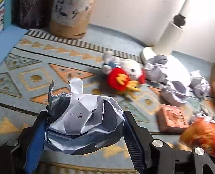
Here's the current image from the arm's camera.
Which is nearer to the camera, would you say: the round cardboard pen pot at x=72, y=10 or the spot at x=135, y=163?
The spot at x=135, y=163.
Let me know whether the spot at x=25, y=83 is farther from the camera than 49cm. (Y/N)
N.
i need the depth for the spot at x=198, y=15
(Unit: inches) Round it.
Around 15in.
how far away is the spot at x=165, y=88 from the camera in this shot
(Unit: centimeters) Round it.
Around 29cm.
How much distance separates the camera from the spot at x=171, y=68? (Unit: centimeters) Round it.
Around 37cm.
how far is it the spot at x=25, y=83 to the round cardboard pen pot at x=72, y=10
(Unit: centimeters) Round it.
Around 18cm.
